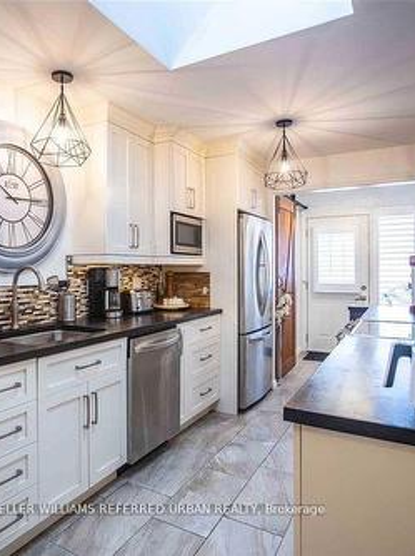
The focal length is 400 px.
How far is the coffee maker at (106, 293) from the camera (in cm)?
295.1
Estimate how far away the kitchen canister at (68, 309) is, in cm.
261.5
